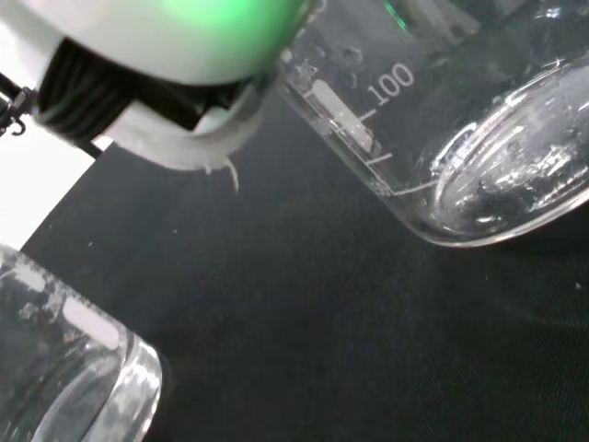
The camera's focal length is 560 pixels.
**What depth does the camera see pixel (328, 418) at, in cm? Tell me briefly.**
Looking through the camera, pixel (328, 418) is about 13.1 centimeters away.

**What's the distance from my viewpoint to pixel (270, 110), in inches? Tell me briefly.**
Pixel (270, 110) is at a depth of 12.1 inches.

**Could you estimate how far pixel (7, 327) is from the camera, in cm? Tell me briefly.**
From the viewpoint of this photo, pixel (7, 327) is 15.4 centimeters away.

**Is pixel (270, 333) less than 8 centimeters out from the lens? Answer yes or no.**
No.

